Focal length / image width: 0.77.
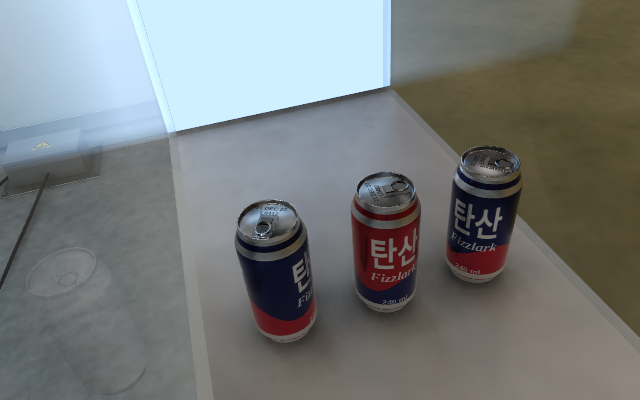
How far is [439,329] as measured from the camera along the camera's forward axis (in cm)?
40.5

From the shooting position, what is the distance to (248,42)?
65.7cm

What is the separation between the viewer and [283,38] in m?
0.668

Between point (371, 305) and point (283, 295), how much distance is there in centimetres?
8.9

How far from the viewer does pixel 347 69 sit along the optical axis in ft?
2.370

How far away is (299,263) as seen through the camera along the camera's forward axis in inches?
13.94

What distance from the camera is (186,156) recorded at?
2.122 ft

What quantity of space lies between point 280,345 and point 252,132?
1.162 ft

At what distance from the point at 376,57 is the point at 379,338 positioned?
45.7 centimetres

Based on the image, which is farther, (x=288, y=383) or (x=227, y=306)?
(x=227, y=306)

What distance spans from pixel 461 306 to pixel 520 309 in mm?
48

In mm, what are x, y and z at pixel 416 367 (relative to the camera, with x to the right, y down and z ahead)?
(74, 129, 380)

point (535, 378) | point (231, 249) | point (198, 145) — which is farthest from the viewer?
point (198, 145)

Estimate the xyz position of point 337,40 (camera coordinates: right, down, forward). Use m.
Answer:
(0.025, -0.224, 0.692)

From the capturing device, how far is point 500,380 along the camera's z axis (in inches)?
14.41

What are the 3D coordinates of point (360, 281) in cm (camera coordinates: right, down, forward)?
(3.3, 6.7, 40.6)

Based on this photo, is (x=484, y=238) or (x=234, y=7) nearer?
(x=484, y=238)

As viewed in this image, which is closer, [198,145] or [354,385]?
[354,385]

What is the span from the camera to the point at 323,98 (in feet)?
2.423

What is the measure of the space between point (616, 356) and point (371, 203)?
221mm

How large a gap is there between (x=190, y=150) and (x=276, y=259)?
0.365 meters

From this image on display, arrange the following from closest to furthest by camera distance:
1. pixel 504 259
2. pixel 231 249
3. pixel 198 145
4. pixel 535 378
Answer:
pixel 535 378
pixel 504 259
pixel 231 249
pixel 198 145

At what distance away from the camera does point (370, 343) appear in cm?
40.0
